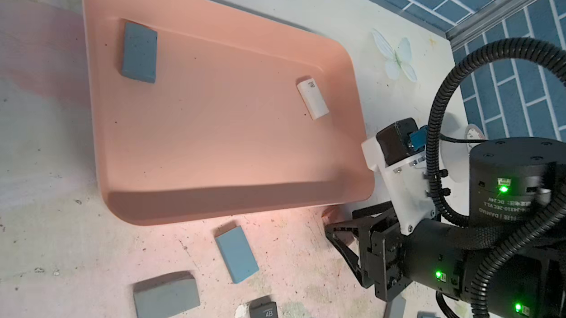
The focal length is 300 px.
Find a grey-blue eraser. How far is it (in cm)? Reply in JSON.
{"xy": [236, 250], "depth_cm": 27.9}
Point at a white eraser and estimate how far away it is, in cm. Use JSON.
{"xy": [308, 89], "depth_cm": 37.4}
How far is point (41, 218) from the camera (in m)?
0.209
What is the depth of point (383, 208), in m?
0.309
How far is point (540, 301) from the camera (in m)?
0.181
